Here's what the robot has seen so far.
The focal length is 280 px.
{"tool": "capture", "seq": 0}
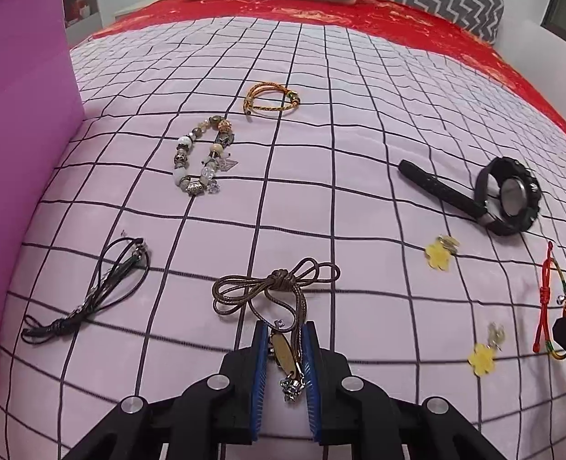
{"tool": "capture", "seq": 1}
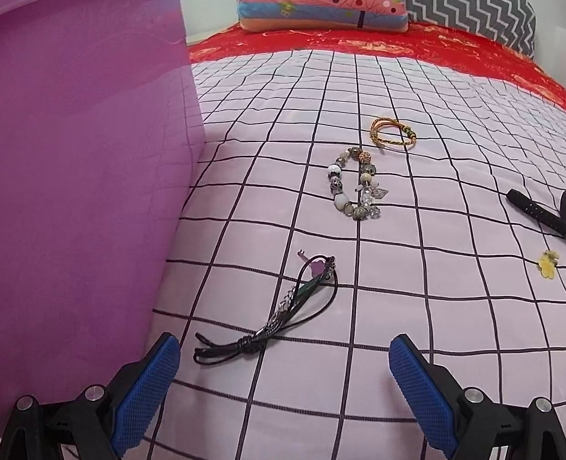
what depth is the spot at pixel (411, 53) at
592 mm.
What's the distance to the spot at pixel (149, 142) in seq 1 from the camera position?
156 mm.
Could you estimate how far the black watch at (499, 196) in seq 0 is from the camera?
210 mm.
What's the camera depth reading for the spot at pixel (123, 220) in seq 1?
130 mm.
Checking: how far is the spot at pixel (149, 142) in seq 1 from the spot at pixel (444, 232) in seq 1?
215 mm.
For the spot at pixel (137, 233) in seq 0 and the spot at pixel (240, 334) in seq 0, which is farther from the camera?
The spot at pixel (137, 233) in seq 0.
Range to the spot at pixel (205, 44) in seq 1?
909 mm.
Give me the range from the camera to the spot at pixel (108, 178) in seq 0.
180 mm.
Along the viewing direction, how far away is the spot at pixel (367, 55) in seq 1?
523 mm.
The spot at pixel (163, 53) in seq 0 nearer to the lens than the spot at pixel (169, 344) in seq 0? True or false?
False.
